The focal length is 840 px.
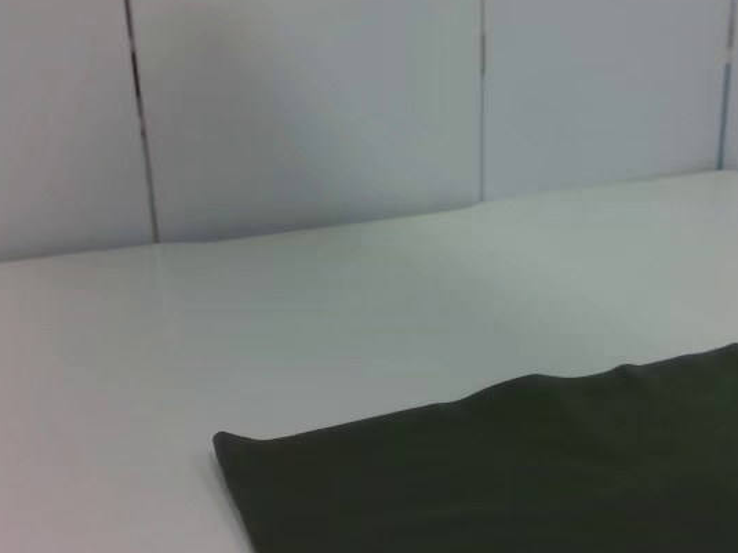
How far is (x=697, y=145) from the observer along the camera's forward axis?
1.14 m

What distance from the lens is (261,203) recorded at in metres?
0.88

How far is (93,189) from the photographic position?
0.81 meters

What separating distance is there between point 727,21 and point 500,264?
57.9 centimetres

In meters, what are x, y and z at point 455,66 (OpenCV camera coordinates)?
(0.095, -0.230, 0.922)

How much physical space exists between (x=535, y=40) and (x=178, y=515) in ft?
2.40

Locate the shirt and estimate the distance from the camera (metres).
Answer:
(542,490), 0.413 metres

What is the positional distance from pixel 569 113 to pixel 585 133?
3.8 centimetres

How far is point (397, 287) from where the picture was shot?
2.340ft

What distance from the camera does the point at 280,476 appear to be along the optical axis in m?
0.43

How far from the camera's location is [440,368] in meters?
0.55

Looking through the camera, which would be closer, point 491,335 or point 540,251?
point 491,335

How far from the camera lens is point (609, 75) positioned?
1.02m

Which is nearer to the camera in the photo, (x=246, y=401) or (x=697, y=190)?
(x=246, y=401)

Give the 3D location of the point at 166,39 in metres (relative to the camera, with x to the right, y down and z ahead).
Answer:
(-0.192, -0.225, 0.796)

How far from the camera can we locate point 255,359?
57.7 centimetres

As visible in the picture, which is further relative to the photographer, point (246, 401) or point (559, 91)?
point (559, 91)

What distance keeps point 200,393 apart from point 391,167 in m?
0.46
